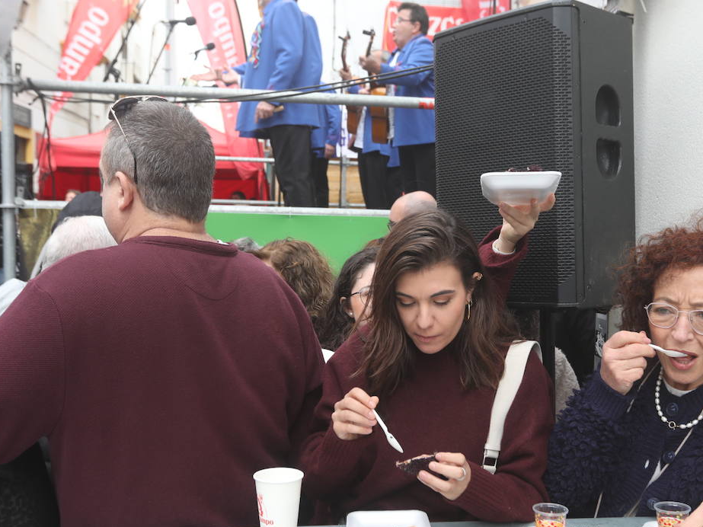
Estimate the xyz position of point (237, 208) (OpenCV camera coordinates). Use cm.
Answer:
(-68, -33, 434)

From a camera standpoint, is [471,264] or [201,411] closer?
[201,411]

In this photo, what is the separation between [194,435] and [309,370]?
1.30 feet

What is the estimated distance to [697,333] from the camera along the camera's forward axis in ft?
5.54

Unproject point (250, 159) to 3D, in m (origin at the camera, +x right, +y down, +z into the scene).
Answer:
(-0.94, -0.96, 6.72)

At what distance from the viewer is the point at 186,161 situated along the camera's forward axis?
1662mm

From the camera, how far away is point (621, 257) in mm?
2350

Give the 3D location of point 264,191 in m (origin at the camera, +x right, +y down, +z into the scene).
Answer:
(-1.09, -0.91, 9.11)

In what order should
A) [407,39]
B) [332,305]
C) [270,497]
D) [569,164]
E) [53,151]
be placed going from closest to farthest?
1. [270,497]
2. [569,164]
3. [332,305]
4. [407,39]
5. [53,151]

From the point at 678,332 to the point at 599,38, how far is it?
107cm

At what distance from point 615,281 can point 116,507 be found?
164 centimetres

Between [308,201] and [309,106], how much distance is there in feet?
2.04

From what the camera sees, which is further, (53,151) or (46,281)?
(53,151)

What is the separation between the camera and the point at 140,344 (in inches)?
59.2

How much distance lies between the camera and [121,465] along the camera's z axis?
1503mm

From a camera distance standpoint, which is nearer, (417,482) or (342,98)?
(417,482)

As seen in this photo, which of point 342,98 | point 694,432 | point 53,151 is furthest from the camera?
point 53,151

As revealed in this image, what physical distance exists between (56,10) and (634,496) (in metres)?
13.7

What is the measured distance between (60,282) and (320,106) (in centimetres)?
380

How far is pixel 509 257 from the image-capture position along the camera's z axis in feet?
7.09

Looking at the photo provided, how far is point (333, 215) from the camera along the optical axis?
437cm

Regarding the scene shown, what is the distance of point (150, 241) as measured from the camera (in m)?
1.59

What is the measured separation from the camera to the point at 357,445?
1628mm
